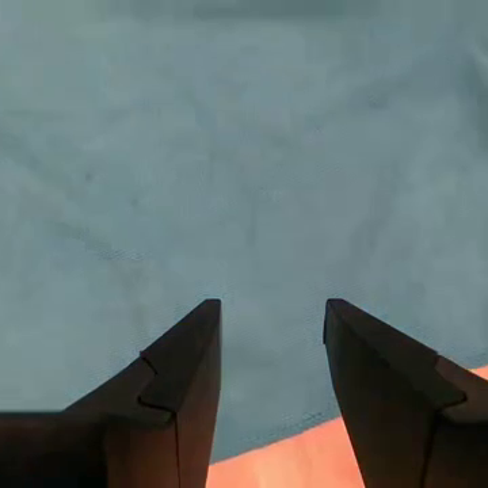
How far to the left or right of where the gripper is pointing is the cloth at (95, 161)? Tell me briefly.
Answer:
Roughly 7.1 cm to the left.
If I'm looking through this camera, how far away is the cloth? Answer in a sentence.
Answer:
The depth is 18.8 cm.
